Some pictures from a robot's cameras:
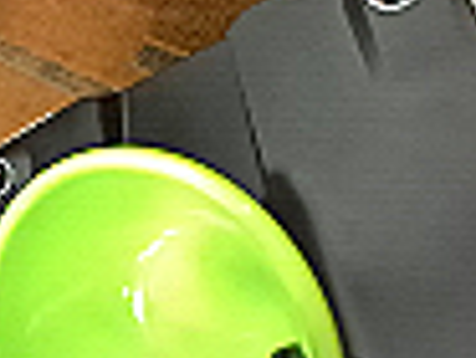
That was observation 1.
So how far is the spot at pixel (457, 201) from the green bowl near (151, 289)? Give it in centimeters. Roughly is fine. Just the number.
31

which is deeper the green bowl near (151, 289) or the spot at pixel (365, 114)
spot at pixel (365, 114)

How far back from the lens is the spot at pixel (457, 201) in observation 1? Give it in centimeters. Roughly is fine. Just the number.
39

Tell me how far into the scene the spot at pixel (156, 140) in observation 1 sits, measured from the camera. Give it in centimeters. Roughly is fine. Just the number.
57

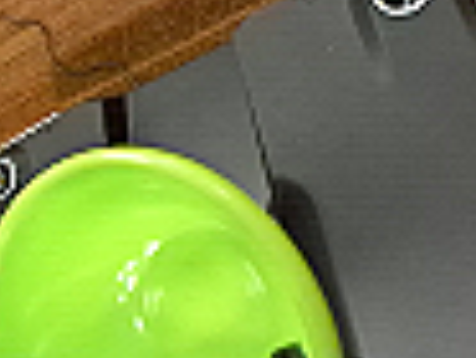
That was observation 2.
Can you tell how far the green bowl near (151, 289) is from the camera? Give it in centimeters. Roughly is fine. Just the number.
17

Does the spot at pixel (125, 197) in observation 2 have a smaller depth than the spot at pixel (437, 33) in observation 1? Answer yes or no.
yes

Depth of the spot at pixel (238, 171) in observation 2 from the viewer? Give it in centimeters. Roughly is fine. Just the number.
50

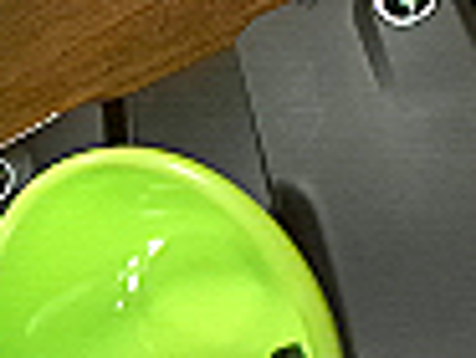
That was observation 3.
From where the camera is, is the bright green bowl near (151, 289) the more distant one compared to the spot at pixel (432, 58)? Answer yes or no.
no

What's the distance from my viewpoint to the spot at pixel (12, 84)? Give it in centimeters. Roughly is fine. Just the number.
92

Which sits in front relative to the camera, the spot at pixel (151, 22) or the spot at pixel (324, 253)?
spot at pixel (324, 253)

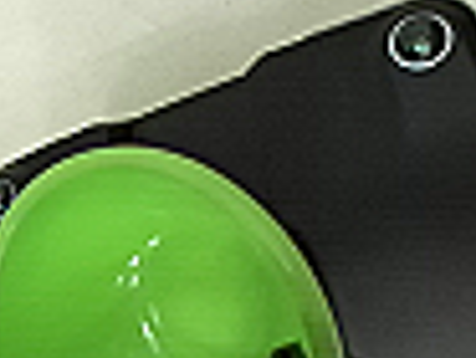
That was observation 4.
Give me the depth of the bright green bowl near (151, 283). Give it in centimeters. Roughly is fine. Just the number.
17

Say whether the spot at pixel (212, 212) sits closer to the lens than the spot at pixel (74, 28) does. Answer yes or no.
yes

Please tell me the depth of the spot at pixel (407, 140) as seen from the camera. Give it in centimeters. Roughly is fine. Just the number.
42

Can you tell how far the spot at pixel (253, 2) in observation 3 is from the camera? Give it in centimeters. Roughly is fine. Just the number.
67

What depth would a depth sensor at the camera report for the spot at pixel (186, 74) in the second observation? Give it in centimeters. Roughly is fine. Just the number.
57

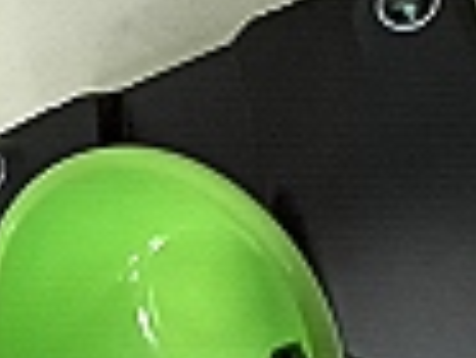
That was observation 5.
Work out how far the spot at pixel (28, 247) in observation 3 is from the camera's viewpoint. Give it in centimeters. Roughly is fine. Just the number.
14

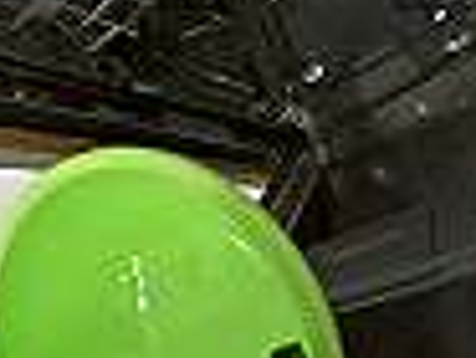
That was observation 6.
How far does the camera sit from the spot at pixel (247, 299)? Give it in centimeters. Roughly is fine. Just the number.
16

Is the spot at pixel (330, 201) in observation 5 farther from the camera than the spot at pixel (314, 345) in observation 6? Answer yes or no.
yes

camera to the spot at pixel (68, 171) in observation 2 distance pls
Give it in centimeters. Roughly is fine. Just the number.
14

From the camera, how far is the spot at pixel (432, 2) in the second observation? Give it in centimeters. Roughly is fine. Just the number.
40

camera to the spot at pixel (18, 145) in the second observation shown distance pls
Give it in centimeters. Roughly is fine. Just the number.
63

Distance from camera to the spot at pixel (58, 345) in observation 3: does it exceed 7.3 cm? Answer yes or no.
yes

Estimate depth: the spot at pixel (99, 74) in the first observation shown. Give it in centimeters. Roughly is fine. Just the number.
91

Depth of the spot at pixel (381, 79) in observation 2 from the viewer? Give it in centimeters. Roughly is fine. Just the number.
42

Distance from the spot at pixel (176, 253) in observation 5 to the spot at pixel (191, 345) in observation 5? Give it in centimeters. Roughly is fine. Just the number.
3

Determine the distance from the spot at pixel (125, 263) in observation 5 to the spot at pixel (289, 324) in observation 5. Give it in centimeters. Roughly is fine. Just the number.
6

